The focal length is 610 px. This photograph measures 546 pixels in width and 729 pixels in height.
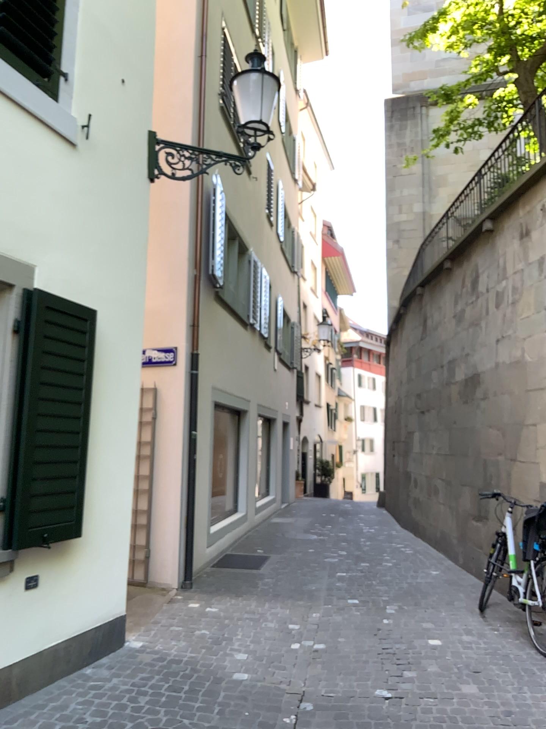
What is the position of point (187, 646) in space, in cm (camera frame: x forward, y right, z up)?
(461, -65, -214)

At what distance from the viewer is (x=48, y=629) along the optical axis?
12.6 ft

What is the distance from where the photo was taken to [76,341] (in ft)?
13.1

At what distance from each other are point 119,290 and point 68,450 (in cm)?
139

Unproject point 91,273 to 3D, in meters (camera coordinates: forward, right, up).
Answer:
(4.36, -1.30, 0.63)

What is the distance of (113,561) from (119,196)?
2786 millimetres

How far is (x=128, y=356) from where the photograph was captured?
15.7 ft

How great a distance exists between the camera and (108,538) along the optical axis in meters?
4.50

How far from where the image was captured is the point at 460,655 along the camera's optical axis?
444 cm

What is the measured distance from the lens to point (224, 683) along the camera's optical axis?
13.0ft

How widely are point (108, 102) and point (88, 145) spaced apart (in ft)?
1.59

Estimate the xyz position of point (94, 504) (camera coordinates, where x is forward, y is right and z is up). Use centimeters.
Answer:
(434, -128, -100)

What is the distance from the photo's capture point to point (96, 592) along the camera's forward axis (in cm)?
433

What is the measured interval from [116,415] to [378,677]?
259 centimetres

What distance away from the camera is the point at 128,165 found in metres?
4.96

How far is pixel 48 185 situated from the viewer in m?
3.92
